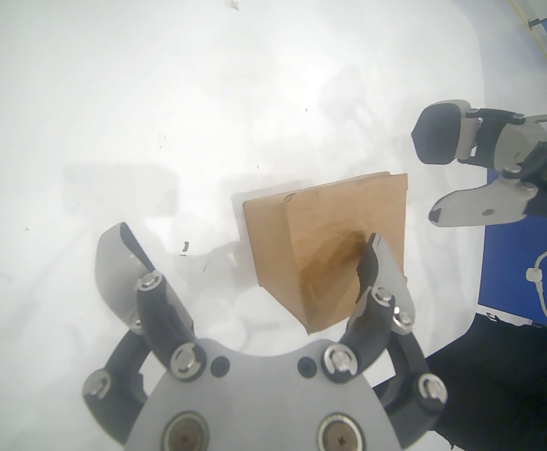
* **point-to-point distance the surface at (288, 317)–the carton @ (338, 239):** 4.7 inches
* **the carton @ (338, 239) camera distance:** 4.5 inches
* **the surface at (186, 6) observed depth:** 5.8 inches
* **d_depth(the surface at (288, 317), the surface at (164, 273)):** 1.8 inches
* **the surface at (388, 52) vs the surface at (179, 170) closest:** the surface at (179, 170)
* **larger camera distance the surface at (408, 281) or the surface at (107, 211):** the surface at (408, 281)
